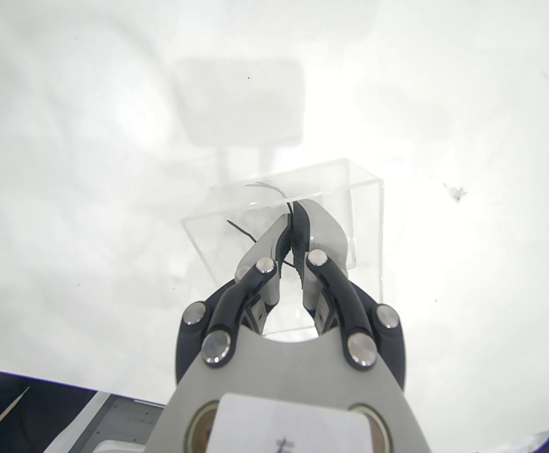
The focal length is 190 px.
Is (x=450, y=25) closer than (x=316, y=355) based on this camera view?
No

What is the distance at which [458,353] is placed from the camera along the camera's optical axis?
21.7 cm

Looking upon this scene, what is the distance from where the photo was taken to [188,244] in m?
0.147

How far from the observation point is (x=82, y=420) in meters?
0.332

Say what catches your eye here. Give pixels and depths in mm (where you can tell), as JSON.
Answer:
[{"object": "clear box", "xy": [363, 201]}, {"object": "tie", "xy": [241, 231]}, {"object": "white table", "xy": [86, 129], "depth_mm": 112}]

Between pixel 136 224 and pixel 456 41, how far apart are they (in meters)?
0.223

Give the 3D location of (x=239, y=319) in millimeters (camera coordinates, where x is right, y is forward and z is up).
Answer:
(-18, 66, -37)

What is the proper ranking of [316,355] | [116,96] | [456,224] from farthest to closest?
[456,224], [116,96], [316,355]

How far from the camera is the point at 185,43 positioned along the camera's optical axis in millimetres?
96

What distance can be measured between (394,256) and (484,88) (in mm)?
119

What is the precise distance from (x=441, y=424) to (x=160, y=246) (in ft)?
1.611

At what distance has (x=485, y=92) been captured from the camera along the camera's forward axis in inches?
4.22

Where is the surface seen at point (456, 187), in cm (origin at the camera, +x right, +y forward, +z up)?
(11.4, 13.1, 1.7)

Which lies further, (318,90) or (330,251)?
(318,90)

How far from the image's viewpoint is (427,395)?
25.7 centimetres

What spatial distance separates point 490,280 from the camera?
0.554 feet

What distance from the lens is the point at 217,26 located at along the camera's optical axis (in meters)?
0.094

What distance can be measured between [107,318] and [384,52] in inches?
11.69
